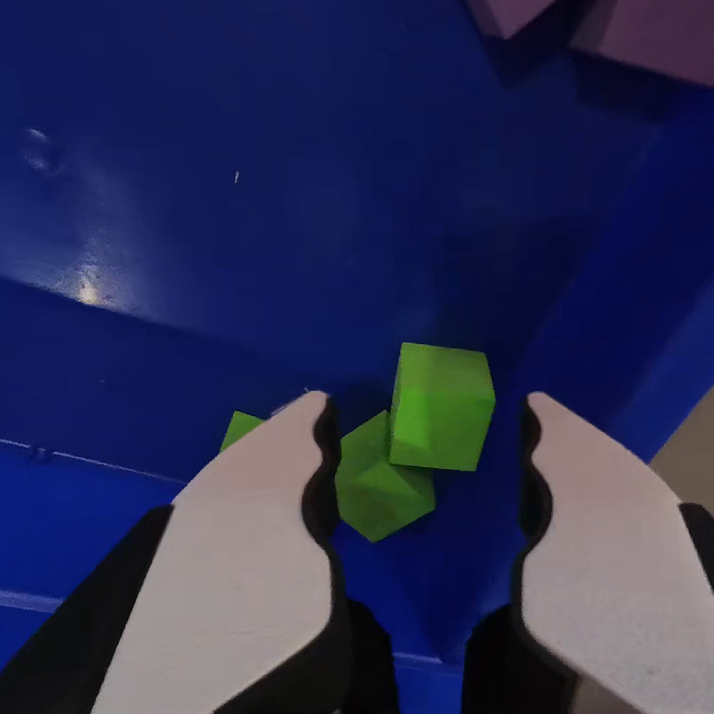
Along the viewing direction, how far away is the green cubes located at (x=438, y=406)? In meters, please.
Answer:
Roughly 0.142 meters from the viewpoint.
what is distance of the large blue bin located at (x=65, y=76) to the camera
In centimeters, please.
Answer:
13.8 centimeters from the camera.
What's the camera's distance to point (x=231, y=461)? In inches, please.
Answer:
Its depth is about 4.1 inches.
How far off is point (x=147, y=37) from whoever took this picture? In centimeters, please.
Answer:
Around 13.3 centimeters.
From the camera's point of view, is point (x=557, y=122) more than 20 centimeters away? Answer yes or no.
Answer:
No.
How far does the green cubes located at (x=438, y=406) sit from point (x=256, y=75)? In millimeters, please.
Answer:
83 millimeters
